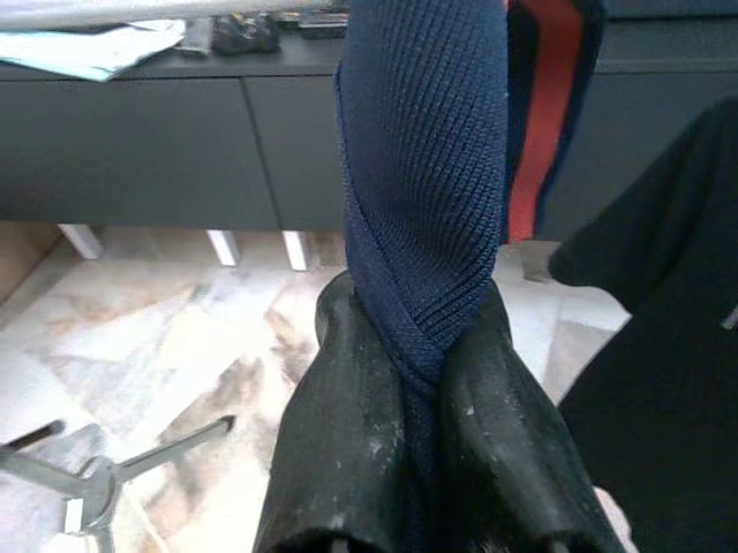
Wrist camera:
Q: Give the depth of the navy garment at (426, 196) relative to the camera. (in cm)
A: 6.3 centimeters.
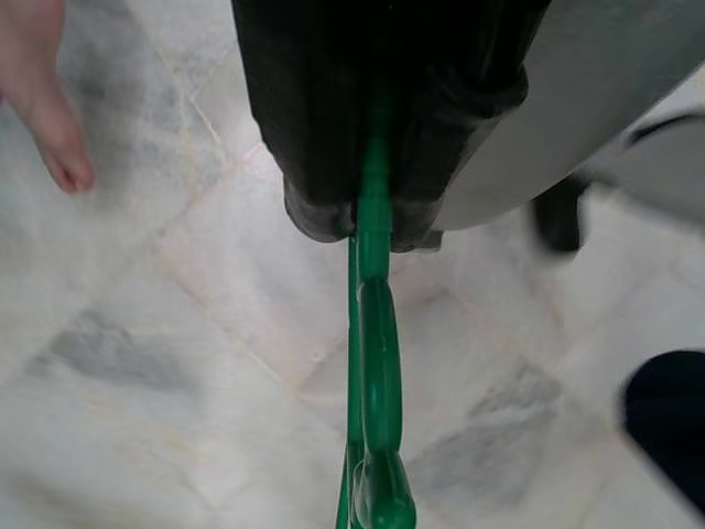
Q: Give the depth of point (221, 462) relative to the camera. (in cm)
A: 58.7 centimeters.
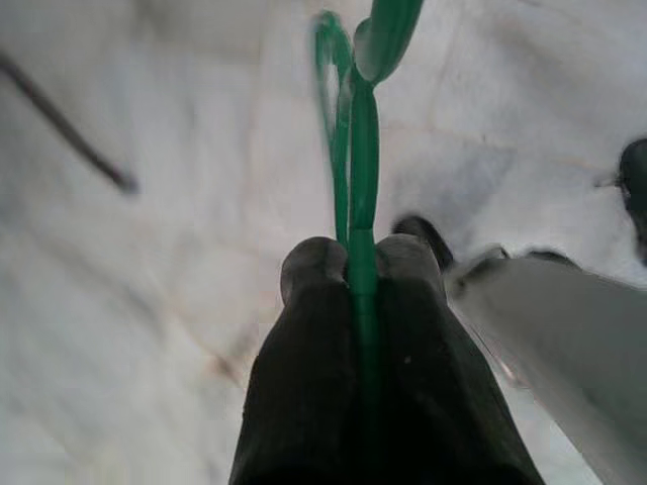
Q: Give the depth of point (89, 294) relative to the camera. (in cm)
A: 80.3 centimeters.
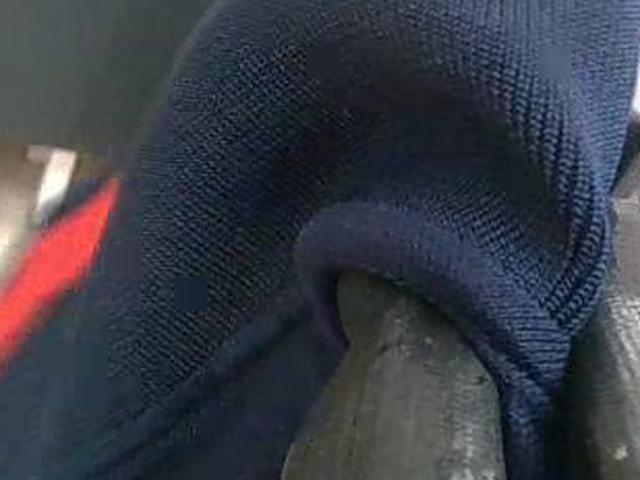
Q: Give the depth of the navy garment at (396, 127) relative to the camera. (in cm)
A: 8.3 centimeters.
